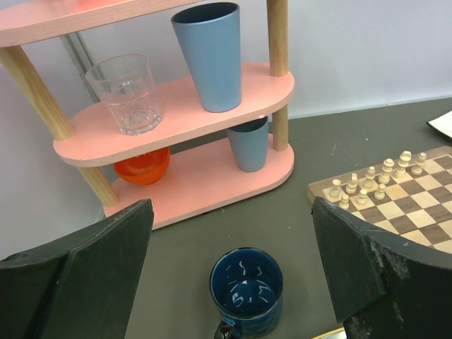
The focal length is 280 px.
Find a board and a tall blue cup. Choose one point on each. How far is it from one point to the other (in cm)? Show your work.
Board: at (414, 210), depth ≈ 43.1 cm
Tall blue cup: at (206, 28), depth ≈ 31.6 cm
Difference across the image ≈ 39.1 cm
Depth difference = 43.1 − 31.6 = 11.5 cm
Total distance = √(difference across the image² + depth difference²) = √(39.1² + 11.5²) = 40.8 cm
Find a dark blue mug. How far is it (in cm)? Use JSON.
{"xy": [245, 277], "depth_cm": 38.6}
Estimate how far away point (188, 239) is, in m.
0.484
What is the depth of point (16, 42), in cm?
27.2
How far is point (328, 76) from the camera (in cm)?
67.2
